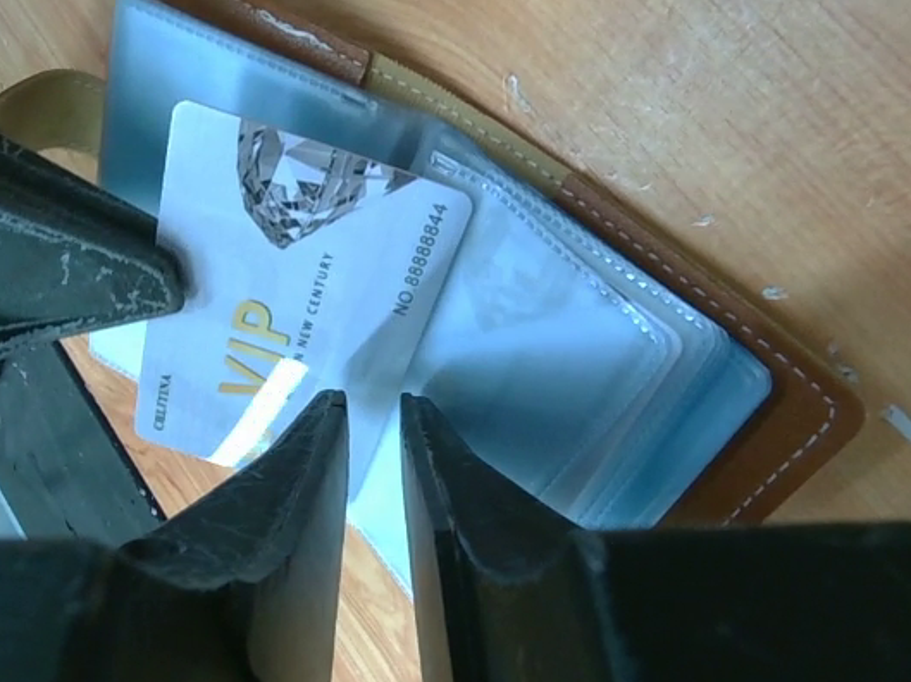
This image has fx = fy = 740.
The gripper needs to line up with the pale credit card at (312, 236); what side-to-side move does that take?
0.007 meters to the left
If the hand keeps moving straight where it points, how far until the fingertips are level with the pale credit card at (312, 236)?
0.017 meters
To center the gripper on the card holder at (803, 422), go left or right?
right
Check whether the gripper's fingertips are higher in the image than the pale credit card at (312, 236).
no
